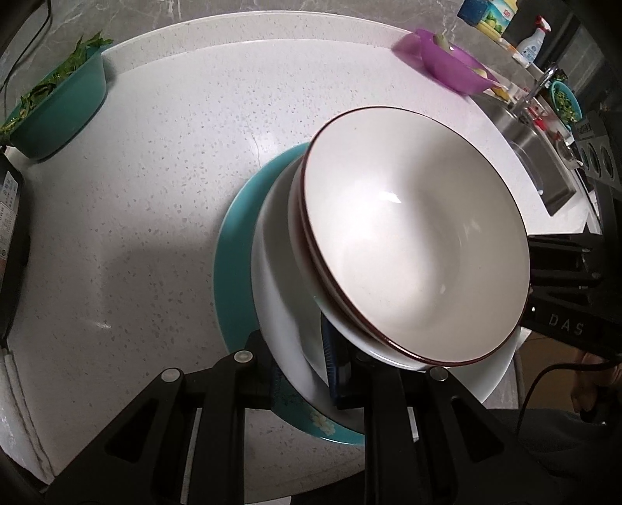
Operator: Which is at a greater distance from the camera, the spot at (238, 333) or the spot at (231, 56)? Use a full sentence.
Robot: Given the spot at (238, 333) and the spot at (231, 56), the farther one from the lens is the spot at (231, 56).
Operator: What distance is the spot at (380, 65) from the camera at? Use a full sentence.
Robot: From the lens, the spot at (380, 65) is about 0.278 meters away.
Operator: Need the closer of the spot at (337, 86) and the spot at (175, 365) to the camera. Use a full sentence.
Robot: Of the spot at (337, 86) and the spot at (175, 365), the one in front from the camera's view is the spot at (175, 365).
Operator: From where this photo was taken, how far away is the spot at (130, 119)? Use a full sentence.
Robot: The distance between the camera and the spot at (130, 119) comes out to 0.160 meters.
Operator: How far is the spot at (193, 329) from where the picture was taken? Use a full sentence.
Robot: The depth of the spot at (193, 329) is 0.110 meters.
